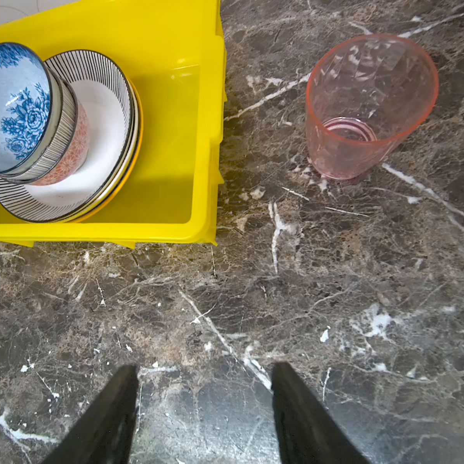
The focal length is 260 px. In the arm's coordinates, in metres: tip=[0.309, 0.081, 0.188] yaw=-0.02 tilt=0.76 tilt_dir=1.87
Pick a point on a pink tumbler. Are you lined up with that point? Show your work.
Pink tumbler: pixel (394, 65)
Going straight down, the gripper lands at: (252, 328)
Error right in the image ≈ 0.124 m
Error up in the image ≈ 0.189 m
Image right, in the arm's axes = (cos(yaw), sin(yaw)) = (cos(-0.02), sin(-0.02)) = (1.000, -0.020)
Image up, in the arm's axes = (-sin(yaw), cos(yaw)) = (0.020, 1.000)
Move = error right × image right + error up × image up = 0.124 × (1.000, -0.020) + 0.189 × (0.020, 1.000) = (0.128, 0.187) m
Target = tip + move = (0.309, 0.081) + (0.128, 0.187) = (0.437, 0.268) m
Length of the move = √(0.128² + 0.187²) = 0.227 m
Lined up (within 0.02 m)? 0.227 ≥ 0.02, so no
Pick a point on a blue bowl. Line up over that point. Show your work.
Blue bowl: pixel (2, 105)
Going straight down, the gripper lands at: (252, 328)
Error right in the image ≈ -0.249 m
Error up in the image ≈ 0.219 m
Image right, in the arm's axes = (cos(yaw), sin(yaw)) = (cos(-0.02), sin(-0.02)) = (1.000, -0.020)
Image up, in the arm's axes = (-sin(yaw), cos(yaw)) = (0.020, 1.000)
Move = error right × image right + error up × image up = -0.249 × (1.000, -0.020) + 0.219 × (0.020, 1.000) = (-0.245, 0.224) m
Target = tip + move = (0.309, 0.081) + (-0.245, 0.224) = (0.064, 0.305) m
Length of the move = √((-0.245)² + 0.224²) = 0.332 m
Already lined up (within 0.02 m)? 0.332 ≥ 0.02, so no
